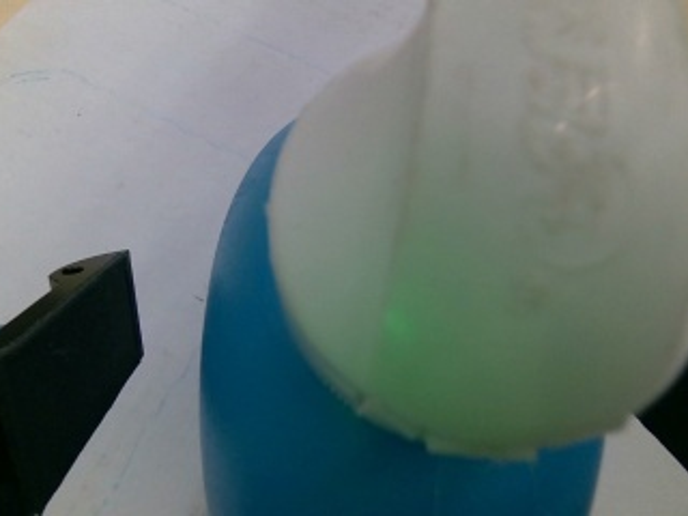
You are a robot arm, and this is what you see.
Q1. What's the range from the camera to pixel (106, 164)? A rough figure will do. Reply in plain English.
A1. Along the camera's viewing axis, pixel (106, 164) is 24 cm out.

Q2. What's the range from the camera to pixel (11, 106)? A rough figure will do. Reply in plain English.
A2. Along the camera's viewing axis, pixel (11, 106) is 24 cm out.

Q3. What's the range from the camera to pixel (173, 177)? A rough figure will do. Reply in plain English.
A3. Along the camera's viewing axis, pixel (173, 177) is 24 cm out.

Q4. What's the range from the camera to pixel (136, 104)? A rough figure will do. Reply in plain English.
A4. Along the camera's viewing axis, pixel (136, 104) is 25 cm out.

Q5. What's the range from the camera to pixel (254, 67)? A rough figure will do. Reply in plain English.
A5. Along the camera's viewing axis, pixel (254, 67) is 27 cm out.

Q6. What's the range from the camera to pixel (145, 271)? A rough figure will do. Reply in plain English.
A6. Along the camera's viewing axis, pixel (145, 271) is 22 cm out.

